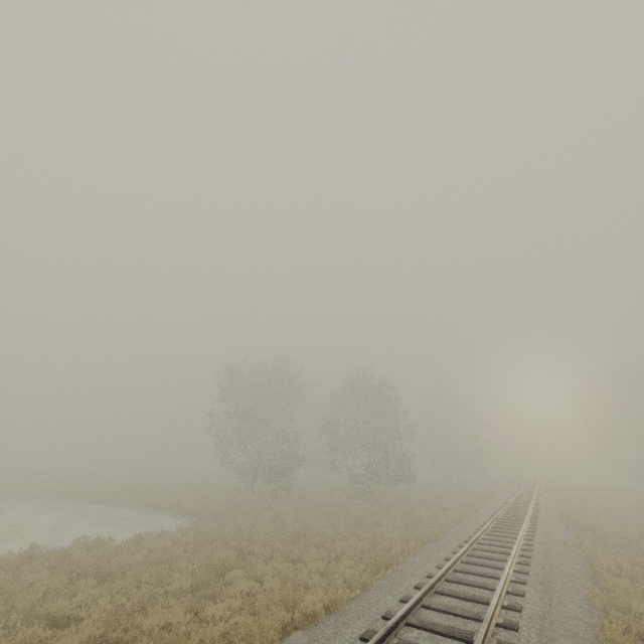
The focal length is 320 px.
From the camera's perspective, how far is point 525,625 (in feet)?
22.4

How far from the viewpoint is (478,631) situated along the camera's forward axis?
258 inches

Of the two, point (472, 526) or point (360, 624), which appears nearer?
point (360, 624)

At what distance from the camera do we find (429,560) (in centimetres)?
1158

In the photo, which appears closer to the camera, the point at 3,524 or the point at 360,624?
the point at 360,624

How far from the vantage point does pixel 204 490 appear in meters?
32.5

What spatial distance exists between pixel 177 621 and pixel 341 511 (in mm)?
16980

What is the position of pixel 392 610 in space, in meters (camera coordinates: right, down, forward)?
(1.60, 6.51, 7.27)

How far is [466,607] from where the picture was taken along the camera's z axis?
7617mm

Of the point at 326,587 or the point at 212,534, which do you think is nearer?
the point at 326,587

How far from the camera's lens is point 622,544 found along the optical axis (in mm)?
14367

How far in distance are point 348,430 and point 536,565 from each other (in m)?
24.6

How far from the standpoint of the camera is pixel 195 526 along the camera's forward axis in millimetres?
17141

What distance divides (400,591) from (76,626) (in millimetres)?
8007

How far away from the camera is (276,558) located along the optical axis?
1207cm

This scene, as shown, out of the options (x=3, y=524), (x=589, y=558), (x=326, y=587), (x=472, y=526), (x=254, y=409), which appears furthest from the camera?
(x=254, y=409)

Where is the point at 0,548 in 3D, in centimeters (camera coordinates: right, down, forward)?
(-1468, 1036, 1470)

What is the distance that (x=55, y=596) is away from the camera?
836cm

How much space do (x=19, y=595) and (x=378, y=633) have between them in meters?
9.66

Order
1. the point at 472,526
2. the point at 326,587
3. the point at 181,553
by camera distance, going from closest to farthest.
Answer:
the point at 326,587 < the point at 181,553 < the point at 472,526

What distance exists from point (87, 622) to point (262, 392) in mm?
27362
